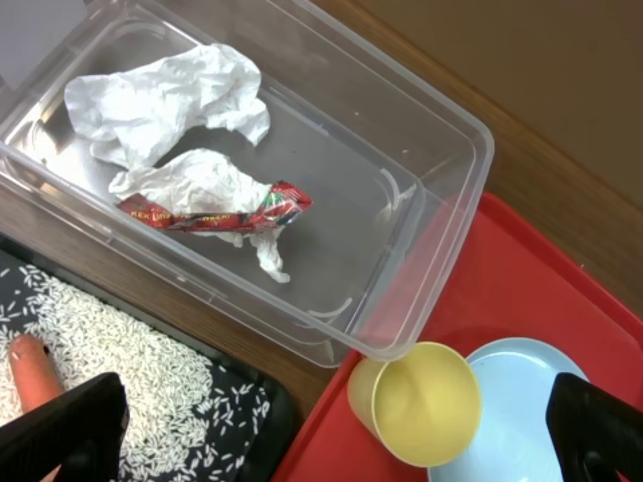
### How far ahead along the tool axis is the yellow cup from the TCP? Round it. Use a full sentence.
The fingertips would draw even with the yellow cup after a forward move of 17 cm.

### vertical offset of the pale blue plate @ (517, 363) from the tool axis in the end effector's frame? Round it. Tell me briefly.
Shift 20 cm down.

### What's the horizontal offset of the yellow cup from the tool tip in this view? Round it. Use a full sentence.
Measured sideways from the fingers, the position of the yellow cup is 6 cm right.

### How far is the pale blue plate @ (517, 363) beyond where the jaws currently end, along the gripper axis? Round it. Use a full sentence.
The pale blue plate lies ahead of the gripper tips, along the gripper axis, by 24 cm.

